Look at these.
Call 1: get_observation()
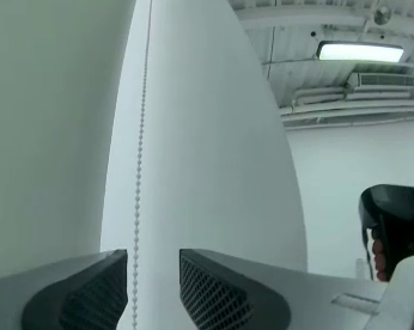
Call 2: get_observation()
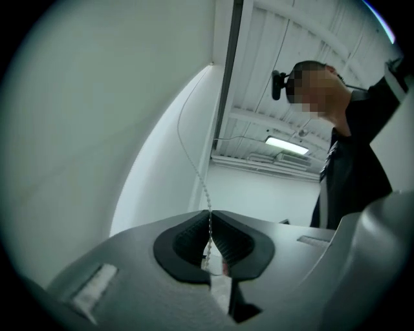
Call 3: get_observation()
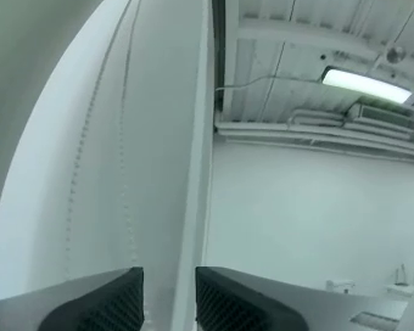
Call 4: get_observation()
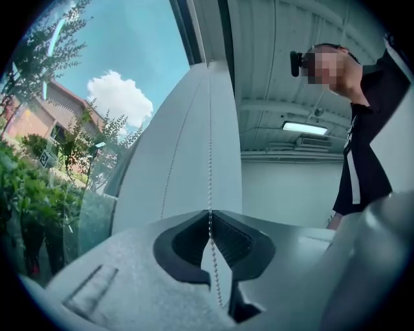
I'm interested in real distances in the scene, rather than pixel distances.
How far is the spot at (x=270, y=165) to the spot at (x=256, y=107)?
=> Roughly 1.72 m
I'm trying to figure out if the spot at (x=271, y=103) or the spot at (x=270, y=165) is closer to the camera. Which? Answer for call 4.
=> The spot at (x=271, y=103)
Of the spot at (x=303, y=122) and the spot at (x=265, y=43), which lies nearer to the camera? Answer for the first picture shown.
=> The spot at (x=265, y=43)
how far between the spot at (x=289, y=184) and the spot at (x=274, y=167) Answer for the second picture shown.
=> Roughly 1.04 m
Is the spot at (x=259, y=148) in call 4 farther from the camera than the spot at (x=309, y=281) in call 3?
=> Yes
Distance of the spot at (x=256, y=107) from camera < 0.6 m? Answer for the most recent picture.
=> No
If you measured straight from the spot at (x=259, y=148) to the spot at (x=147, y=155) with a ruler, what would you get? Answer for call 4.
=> Roughly 2.94 m
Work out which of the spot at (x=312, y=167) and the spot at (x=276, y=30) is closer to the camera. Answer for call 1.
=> The spot at (x=276, y=30)
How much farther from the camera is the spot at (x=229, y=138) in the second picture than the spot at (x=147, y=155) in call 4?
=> 2.01 m
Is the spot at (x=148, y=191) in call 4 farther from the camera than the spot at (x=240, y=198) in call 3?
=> No
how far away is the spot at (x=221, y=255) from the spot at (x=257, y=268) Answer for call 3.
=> Roughly 0.51 m
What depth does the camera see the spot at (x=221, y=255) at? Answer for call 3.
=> Roughly 2.26 m
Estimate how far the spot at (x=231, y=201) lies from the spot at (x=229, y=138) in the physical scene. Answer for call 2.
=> Roughly 1.63 m
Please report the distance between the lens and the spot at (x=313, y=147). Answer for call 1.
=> Roughly 2.56 m
